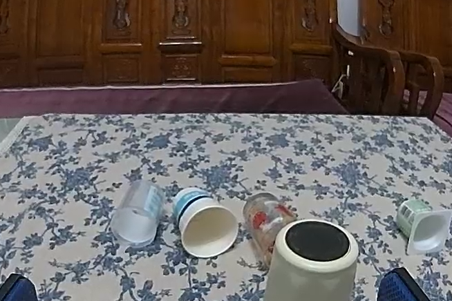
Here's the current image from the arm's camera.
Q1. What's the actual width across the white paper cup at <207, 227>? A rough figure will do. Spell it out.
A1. ninety-one millimetres

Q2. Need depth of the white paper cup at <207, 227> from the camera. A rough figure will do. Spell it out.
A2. five hundred twelve millimetres

